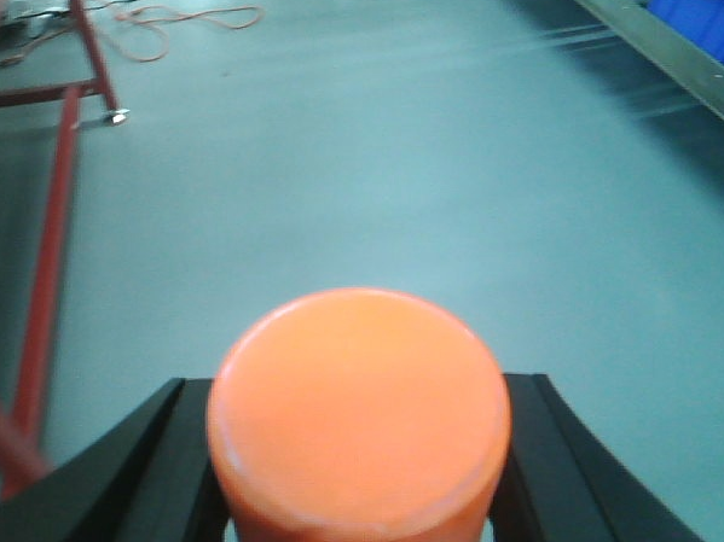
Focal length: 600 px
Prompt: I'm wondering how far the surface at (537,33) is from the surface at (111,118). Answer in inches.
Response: 65.0 inches.

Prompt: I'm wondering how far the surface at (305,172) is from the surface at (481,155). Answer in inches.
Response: 21.2 inches.

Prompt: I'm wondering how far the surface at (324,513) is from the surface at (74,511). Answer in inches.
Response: 1.4 inches.

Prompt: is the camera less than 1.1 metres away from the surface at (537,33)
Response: No.

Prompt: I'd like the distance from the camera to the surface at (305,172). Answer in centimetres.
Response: 176.1 centimetres.

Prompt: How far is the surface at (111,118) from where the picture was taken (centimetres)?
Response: 200.0 centimetres.

